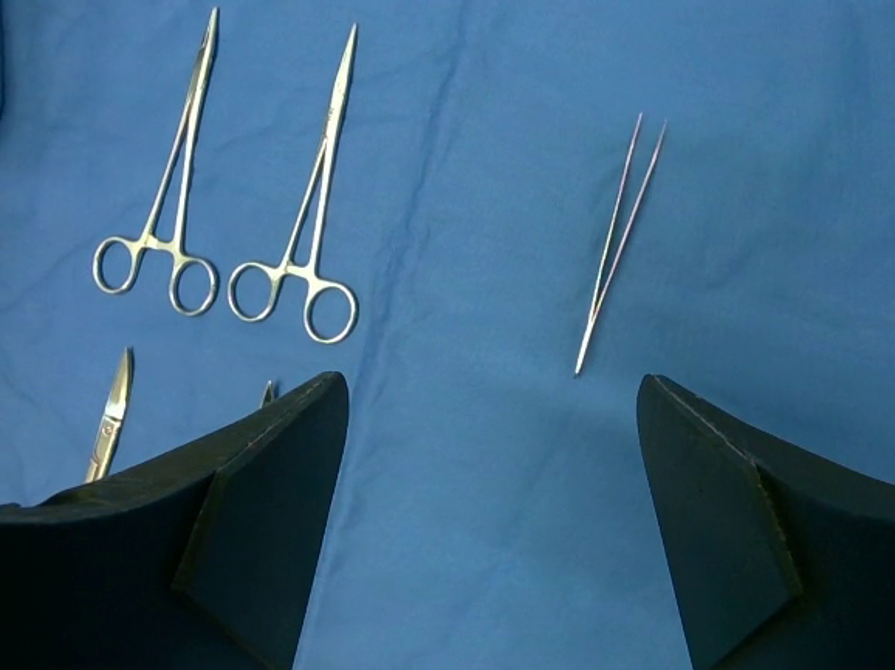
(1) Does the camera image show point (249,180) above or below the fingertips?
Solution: Point (249,180) appears above the fingertips in the camera image.
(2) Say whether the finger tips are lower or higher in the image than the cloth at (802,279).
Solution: In the image, the finger tips appear lower than the cloth at (802,279).
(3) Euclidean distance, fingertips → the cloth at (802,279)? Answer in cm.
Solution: 17.9 centimeters from the fingertips.
